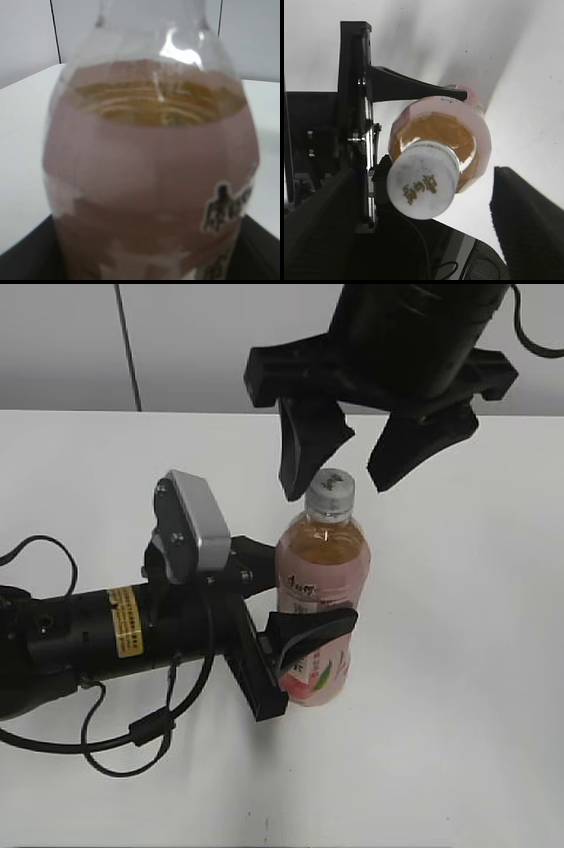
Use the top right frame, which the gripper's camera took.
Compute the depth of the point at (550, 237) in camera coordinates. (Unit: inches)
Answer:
Around 2.8 inches.
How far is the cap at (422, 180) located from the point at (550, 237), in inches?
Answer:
Around 2.1 inches.
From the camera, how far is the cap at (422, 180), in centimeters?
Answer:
Around 11.2 centimeters.
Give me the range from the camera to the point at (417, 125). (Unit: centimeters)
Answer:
Around 14.9 centimeters.
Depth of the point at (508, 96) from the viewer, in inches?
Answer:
Around 12.3 inches.
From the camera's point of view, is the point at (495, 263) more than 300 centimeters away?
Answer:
Nope.
